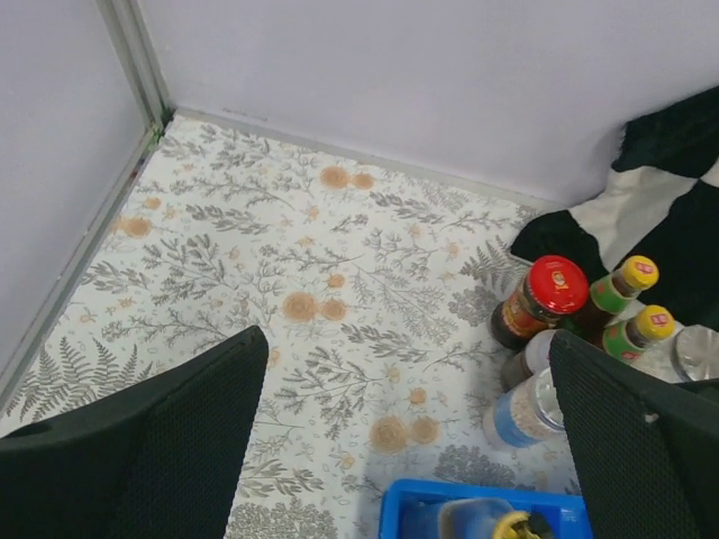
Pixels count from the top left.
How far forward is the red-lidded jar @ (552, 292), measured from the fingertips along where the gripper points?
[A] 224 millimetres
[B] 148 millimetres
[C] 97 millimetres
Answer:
[A]
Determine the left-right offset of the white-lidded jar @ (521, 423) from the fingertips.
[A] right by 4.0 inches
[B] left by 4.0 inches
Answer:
[A]
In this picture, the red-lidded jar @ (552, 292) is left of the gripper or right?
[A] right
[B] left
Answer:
[A]
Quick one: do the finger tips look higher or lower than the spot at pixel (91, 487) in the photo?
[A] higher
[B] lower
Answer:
[A]
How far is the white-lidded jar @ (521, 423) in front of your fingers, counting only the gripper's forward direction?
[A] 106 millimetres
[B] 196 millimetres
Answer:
[A]
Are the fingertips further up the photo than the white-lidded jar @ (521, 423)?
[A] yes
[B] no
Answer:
[A]
